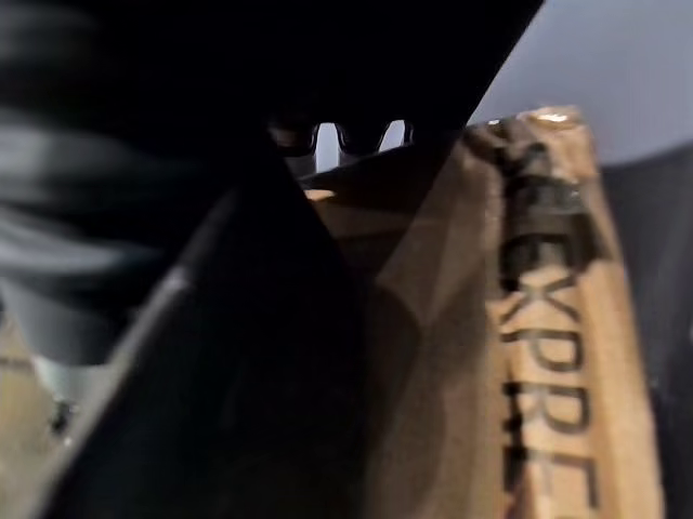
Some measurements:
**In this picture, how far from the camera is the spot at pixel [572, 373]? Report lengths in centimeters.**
7.4 cm

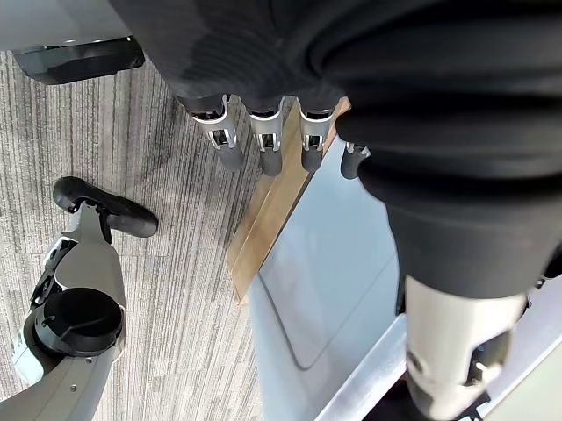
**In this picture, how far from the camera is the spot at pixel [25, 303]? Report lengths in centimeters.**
64.0 cm

